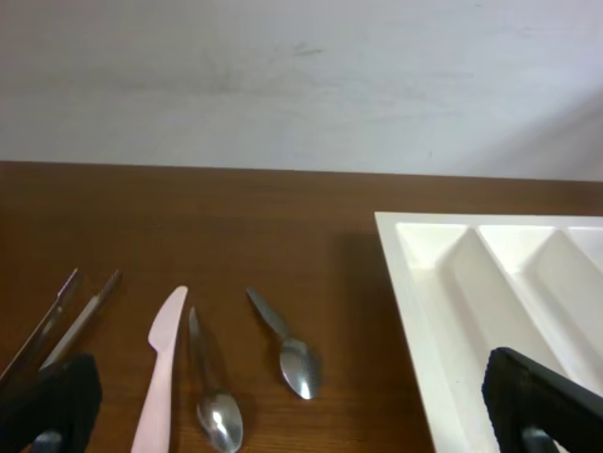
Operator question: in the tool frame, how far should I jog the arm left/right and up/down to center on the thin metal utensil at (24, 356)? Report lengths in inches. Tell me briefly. The gripper should go 8.2 inches left and 6.0 inches down.
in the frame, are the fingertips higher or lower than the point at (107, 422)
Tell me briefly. The fingertips are higher in the frame.
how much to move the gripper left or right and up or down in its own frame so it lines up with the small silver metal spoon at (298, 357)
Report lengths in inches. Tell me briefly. Move 0.1 inches right and 5.4 inches down.
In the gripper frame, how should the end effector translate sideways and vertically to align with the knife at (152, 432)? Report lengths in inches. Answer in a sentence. It's 3.5 inches left and 6.2 inches down in the gripper's frame.
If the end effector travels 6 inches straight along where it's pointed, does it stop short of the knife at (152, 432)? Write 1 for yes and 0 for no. 0
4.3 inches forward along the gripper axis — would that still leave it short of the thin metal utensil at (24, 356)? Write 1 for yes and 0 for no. 1
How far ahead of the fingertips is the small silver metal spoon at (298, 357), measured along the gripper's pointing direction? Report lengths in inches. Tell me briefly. Approx. 5.8 inches.
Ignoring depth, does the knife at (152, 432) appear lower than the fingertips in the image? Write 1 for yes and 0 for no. 1.
